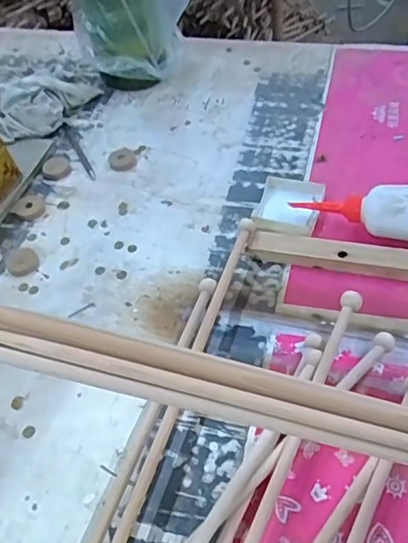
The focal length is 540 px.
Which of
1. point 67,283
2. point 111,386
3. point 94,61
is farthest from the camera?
point 94,61

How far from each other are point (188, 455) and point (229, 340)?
117 millimetres

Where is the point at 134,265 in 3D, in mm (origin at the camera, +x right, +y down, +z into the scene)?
(-76, -6, 601)

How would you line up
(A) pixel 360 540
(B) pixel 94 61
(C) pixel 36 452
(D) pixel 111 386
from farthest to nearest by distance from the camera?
(B) pixel 94 61, (C) pixel 36 452, (A) pixel 360 540, (D) pixel 111 386

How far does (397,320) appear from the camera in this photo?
1.672 feet

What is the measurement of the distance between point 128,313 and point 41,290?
10.4 centimetres

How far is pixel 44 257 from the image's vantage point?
2.042 feet

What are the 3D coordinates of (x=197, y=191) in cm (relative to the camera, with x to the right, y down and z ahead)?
(-0.7, -10.0, 66.7)

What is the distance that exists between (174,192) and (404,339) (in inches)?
12.85

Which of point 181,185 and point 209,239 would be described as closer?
point 209,239

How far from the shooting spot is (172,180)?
687 millimetres

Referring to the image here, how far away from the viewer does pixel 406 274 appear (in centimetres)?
53.5

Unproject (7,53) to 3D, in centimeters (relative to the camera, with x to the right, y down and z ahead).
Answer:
(-33.2, -37.1, 92.9)

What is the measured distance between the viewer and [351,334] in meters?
0.508

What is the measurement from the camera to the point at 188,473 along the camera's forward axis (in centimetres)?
44.5

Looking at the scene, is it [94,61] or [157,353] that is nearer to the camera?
[157,353]

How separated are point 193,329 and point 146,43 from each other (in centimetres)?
44.9

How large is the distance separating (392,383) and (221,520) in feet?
0.618

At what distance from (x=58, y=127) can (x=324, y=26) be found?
52.25 inches

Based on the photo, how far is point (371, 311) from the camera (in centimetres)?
51.9

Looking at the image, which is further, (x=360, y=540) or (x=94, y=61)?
(x=94, y=61)

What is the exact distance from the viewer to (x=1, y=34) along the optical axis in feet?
3.167

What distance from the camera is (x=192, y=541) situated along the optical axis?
0.404m
